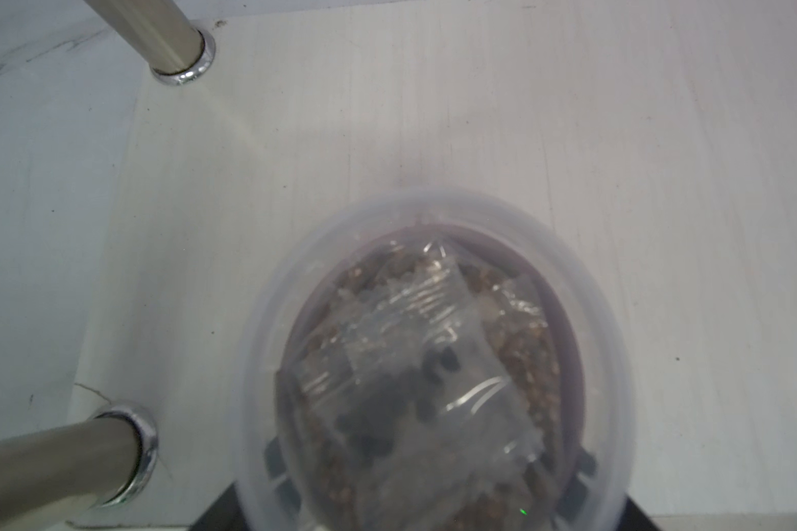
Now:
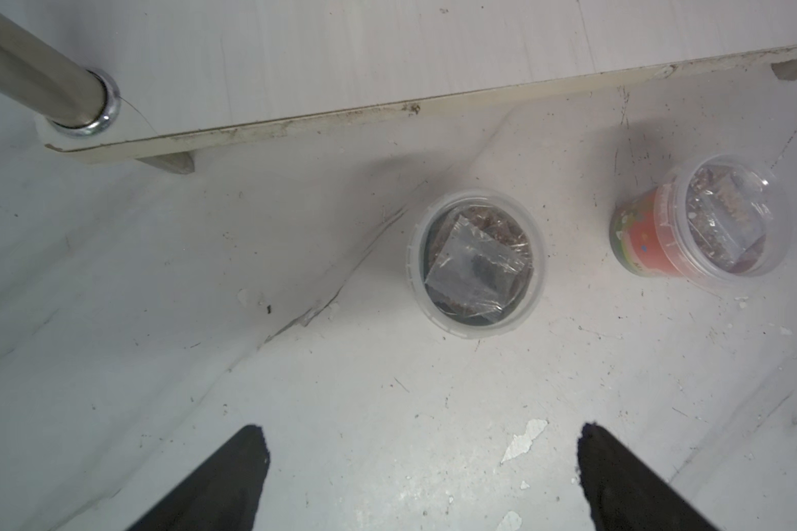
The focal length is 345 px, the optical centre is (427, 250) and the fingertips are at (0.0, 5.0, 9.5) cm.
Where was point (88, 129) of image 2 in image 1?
[119, 498]
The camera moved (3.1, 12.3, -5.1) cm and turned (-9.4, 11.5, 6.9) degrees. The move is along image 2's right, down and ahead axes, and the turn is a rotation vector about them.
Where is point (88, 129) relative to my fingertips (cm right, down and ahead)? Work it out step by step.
Same point in image 1: (119, 498)
Lens distortion: small
Corrected for the turn = (119, 498) rotated by (9.4, -11.5, -6.9) degrees = (52, 502)
Parallax in y = 502 - 129 = 373 px
Pixels from centre = 502 - 250 = 252 px
Depth = (focal length * move down - pixels from centre * move ahead) / parallax = (345 * 12.3 - 252 * (-5.1)) / 373 = (4243.5 - (-1285.2)) / 373 = 5528.7 / 373 = 14.8 cm
Right of the camera ~ -14.6 cm
Down from the camera ~ -4.9 cm
Offset = (right, down, depth) - fingertips = (-14.6, -4.9, 14.8) - (0.0, 5.0, 9.5) = (-14.6, -9.9, 5.3) cm
Between the fingers? no
